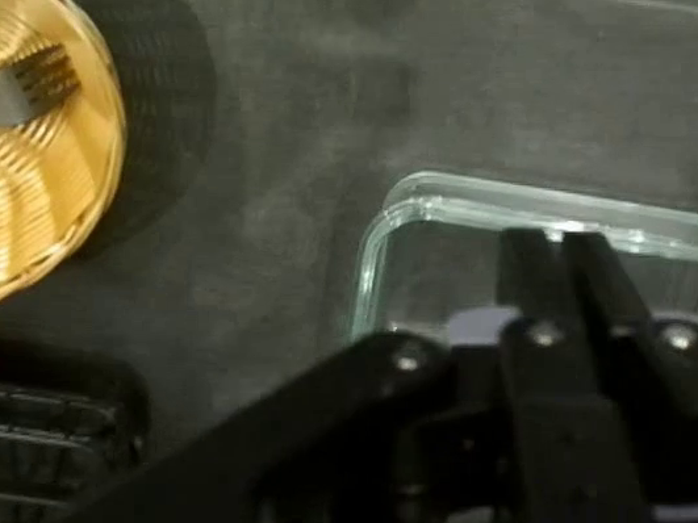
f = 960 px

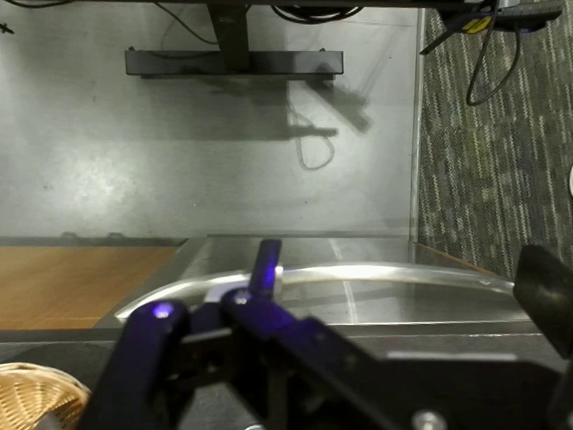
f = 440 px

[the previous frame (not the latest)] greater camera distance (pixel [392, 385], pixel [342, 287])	pixel [342, 287]
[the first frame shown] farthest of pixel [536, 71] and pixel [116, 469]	pixel [116, 469]
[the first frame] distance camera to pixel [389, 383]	11.5 centimeters
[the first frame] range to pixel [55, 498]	50.5 centimeters
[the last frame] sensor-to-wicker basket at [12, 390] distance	43.2 centimeters
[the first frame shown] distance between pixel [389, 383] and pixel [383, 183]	33.9 centimeters
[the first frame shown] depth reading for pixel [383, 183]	45.0 centimeters
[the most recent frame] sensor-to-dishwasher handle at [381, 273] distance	55.4 centimeters
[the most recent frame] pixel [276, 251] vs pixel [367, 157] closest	pixel [276, 251]
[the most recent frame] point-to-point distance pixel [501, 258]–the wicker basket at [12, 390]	138.2 centimeters
